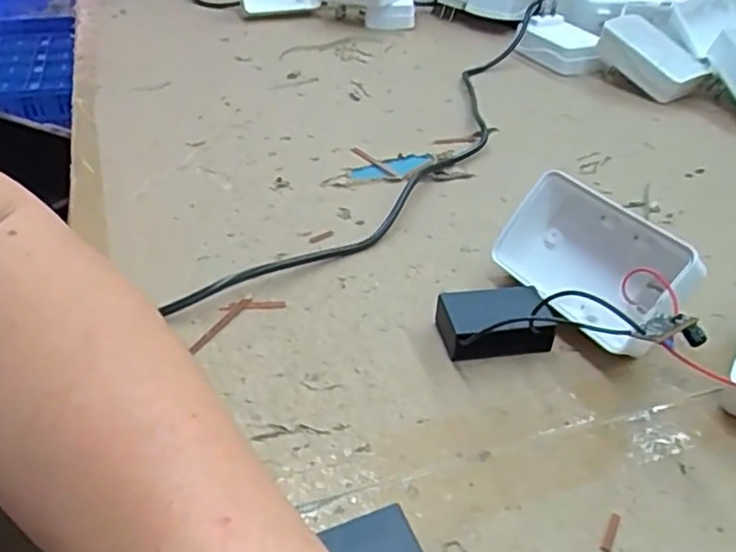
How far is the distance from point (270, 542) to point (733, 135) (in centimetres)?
51.0

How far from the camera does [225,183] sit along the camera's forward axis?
42.6 cm

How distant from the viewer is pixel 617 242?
315mm

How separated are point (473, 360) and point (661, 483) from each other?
89 mm

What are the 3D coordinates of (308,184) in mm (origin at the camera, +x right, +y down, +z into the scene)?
(-39, -60, 425)

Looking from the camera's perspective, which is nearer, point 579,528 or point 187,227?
point 579,528

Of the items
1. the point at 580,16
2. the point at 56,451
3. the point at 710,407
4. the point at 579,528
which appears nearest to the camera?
the point at 56,451

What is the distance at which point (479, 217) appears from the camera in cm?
39.7

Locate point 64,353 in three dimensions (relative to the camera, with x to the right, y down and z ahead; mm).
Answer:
(-86, 22, 186)

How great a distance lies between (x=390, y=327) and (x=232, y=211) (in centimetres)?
14.0

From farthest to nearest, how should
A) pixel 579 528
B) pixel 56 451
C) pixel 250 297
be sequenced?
pixel 250 297 > pixel 579 528 > pixel 56 451

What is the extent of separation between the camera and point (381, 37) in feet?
2.254

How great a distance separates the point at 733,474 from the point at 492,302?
11.8 centimetres

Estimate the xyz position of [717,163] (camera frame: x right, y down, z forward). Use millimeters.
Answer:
(251, -81, 471)

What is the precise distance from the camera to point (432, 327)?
0.313m

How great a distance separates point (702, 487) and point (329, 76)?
1.537 ft

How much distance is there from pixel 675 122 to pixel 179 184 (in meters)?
0.401

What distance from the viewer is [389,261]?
0.358m

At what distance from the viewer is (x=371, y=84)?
578 mm

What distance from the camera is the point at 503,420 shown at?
26.8 cm

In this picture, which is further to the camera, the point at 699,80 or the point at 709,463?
the point at 699,80

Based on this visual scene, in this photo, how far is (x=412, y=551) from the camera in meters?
0.201
